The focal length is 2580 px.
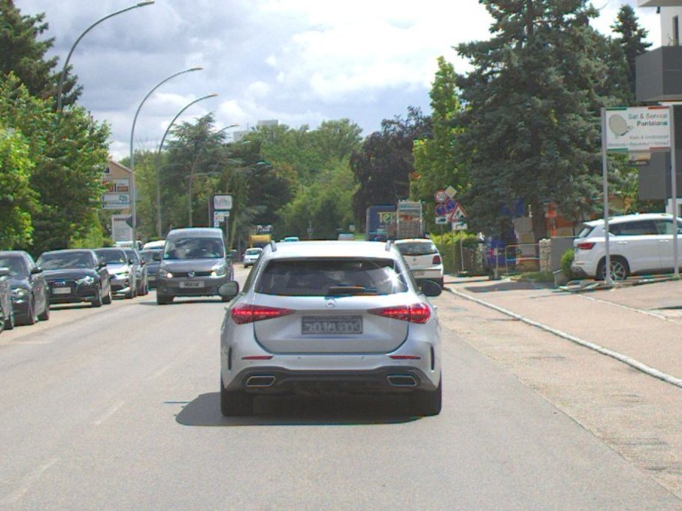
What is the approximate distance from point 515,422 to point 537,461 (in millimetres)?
3385

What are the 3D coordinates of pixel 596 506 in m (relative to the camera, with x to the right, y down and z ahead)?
(1.40, 1.36, 14.03)

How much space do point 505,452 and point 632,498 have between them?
132 inches

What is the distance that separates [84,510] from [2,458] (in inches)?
141

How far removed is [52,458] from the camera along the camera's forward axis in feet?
56.7

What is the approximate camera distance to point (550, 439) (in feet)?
60.5

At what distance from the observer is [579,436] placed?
18.7 metres

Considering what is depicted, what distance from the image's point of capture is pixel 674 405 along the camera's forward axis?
875 inches

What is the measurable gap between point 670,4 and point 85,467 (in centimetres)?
5963

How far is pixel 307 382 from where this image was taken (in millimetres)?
19891

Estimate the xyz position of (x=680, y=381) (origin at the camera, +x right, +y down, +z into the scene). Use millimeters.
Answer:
(3434, 1265, 25956)

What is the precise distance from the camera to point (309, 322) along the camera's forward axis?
19.9 metres

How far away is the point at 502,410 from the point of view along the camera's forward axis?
21.4m

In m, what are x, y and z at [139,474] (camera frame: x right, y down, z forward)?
(-1.26, 1.36, 16.17)

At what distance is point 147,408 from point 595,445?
17.8ft

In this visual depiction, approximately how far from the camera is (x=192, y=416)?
21.2m

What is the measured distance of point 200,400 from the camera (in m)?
23.1
